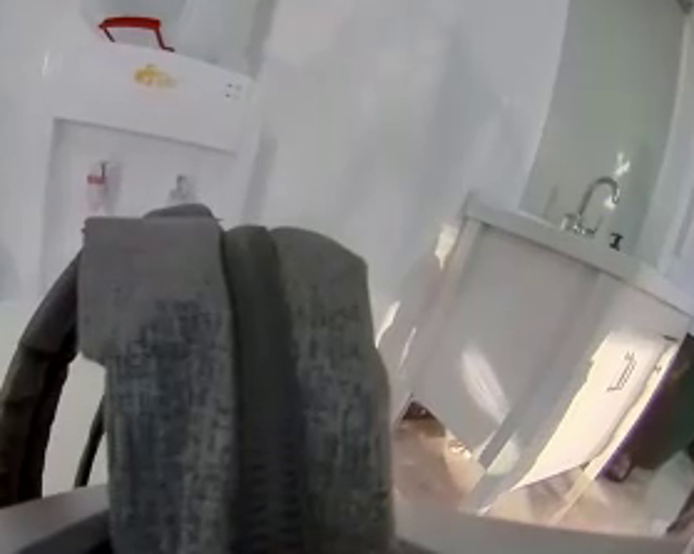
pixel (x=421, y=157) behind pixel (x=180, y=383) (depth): 92.2 centimeters
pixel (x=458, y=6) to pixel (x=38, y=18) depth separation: 43.6 centimeters
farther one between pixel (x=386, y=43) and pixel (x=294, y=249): pixel (x=386, y=43)
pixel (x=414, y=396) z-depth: 118.9 centimeters
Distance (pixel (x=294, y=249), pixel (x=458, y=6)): 109.9 centimeters
